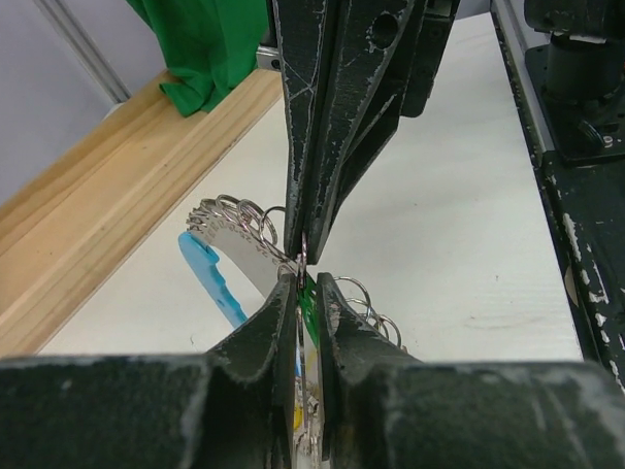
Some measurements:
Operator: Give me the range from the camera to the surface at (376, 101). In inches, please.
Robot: It's 5.5in away.
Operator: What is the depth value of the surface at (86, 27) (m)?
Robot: About 0.748m from the camera.
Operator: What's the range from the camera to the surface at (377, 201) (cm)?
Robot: About 40.1cm.
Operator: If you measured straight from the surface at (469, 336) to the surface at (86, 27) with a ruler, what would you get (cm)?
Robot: About 84.9cm apart.
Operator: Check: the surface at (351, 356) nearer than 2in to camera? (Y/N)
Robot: N
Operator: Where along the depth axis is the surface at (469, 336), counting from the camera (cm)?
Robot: I'd say 29.0cm.
